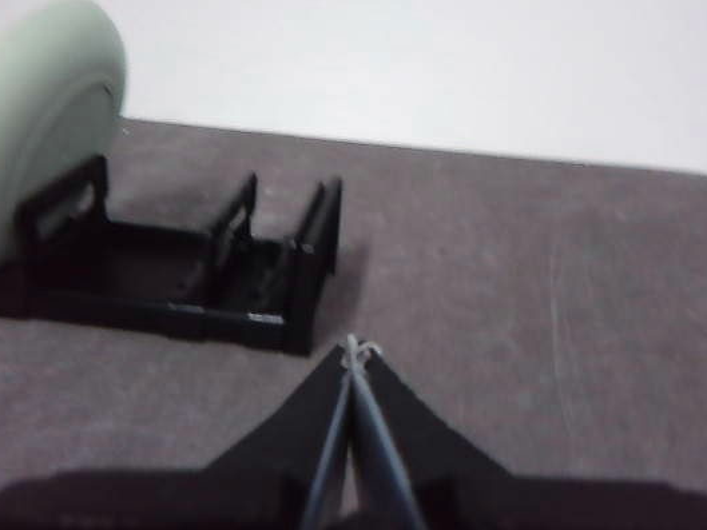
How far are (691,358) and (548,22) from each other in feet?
1.470

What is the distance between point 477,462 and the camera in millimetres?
85

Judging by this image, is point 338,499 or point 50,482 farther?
point 338,499

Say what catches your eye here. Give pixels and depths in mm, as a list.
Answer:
- green plate [20,131]: 328 mm

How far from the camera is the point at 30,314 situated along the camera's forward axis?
392 millimetres

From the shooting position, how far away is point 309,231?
36.7 cm

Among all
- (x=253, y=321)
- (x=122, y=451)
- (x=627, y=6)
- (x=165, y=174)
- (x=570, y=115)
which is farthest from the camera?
(x=570, y=115)

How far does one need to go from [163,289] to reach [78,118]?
12.5 cm

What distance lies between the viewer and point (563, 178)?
2.318ft

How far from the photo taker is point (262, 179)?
25.04 inches

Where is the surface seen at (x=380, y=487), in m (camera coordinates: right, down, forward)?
(0.004, 0.035, 0.096)

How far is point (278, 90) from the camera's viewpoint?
2.481 feet

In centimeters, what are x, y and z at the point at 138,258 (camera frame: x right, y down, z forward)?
(-16.3, -0.5, 45.9)

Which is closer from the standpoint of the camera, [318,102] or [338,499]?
[338,499]

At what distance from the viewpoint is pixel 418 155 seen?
0.738 meters

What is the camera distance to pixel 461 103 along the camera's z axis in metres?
0.745

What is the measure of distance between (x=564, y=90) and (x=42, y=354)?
0.630m

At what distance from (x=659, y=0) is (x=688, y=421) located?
20.65 inches
